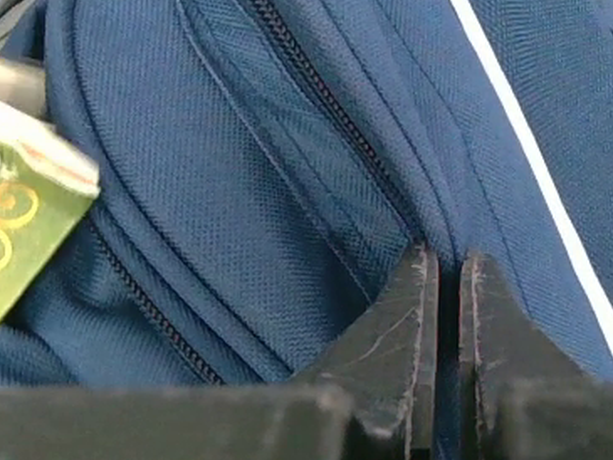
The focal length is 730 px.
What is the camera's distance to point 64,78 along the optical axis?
0.150 meters

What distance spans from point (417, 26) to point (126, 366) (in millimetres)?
88

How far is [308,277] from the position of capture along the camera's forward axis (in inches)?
5.66

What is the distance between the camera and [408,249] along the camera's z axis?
13.7 centimetres

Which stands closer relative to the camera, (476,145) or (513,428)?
(513,428)

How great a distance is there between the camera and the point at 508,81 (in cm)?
14.7

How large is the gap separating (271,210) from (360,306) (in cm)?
2.5

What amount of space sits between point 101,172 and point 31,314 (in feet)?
0.108

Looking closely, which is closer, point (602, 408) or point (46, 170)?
point (602, 408)

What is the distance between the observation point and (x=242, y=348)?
0.476ft

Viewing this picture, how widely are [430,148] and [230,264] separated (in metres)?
0.044

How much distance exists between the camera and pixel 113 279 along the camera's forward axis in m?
0.153

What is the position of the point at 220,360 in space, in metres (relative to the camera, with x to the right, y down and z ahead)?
(-0.015, 0.025, 0.149)

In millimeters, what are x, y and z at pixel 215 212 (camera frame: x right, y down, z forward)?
(-16, -4, 144)

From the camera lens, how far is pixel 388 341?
0.094 metres

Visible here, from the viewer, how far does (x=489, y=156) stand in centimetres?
14.1

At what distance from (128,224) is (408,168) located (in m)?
0.054

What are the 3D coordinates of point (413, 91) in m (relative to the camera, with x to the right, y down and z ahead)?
(0.021, -0.027, 0.137)

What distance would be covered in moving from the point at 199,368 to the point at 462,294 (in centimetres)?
6.1

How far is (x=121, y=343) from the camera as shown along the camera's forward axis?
156mm
